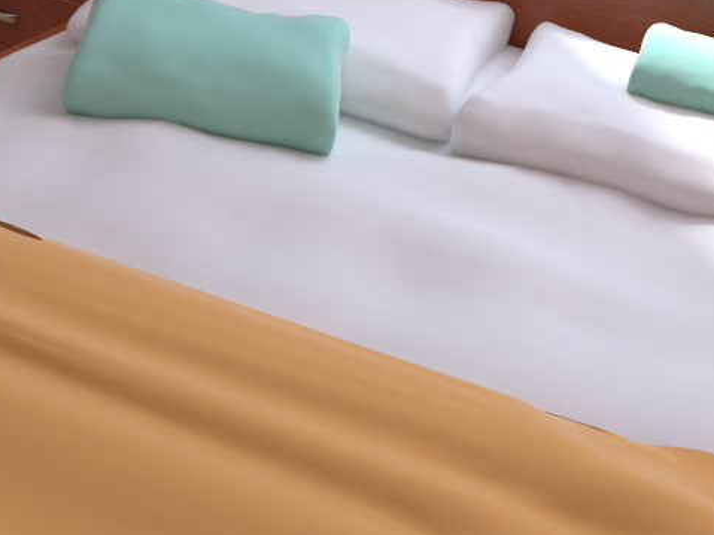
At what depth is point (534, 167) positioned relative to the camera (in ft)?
6.76

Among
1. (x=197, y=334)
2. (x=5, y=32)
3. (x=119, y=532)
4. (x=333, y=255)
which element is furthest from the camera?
(x=5, y=32)

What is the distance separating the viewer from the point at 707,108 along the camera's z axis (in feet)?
7.02

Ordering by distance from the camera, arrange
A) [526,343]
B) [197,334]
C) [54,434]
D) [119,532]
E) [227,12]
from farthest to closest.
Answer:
[227,12]
[526,343]
[197,334]
[54,434]
[119,532]

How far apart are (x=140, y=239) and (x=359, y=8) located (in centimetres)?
83

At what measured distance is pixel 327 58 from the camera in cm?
205

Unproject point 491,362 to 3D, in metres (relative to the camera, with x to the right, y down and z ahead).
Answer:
(0.16, 0.11, 1.55)

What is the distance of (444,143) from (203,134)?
0.41 m

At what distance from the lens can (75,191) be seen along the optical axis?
179 cm

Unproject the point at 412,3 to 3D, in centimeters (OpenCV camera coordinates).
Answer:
(10, -48, 241)

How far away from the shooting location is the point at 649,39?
2.24 metres

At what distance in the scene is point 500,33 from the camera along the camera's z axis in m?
2.48

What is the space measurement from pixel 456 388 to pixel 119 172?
0.64 m

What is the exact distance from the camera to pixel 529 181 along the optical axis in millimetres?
2010

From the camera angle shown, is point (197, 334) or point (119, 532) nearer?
point (119, 532)

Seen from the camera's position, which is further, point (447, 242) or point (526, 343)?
point (447, 242)

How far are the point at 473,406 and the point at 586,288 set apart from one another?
0.41 m

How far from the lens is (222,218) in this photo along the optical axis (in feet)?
5.86

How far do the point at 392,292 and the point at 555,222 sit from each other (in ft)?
1.16

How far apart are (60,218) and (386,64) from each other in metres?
0.68

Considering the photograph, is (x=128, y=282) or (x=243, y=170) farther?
(x=243, y=170)

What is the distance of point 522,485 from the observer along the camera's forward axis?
1.33 m

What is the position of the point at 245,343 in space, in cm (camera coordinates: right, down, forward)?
(-12, 8, 147)
